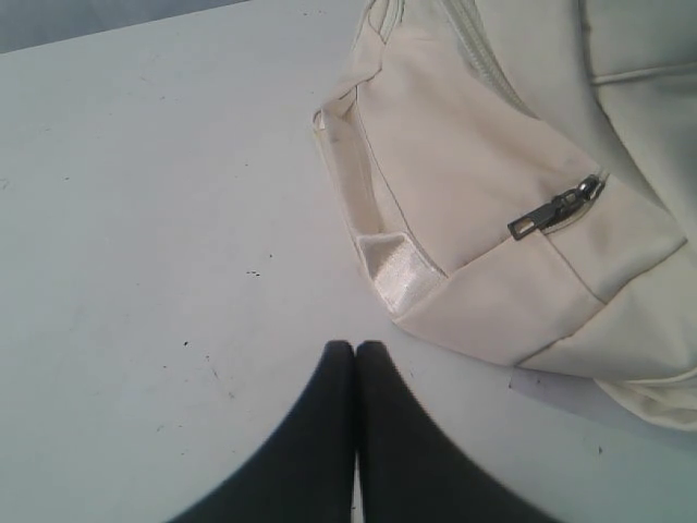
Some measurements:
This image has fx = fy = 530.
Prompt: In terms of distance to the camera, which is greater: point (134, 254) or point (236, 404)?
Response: point (134, 254)

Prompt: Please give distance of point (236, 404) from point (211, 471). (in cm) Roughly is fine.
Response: 3 cm

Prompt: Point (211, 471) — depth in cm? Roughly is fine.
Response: 25 cm

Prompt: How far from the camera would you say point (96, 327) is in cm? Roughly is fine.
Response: 33 cm

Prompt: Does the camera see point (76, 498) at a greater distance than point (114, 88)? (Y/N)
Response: N

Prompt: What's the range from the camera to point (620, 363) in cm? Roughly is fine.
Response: 21 cm

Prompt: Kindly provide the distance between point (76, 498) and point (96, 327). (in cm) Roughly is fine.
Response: 10 cm

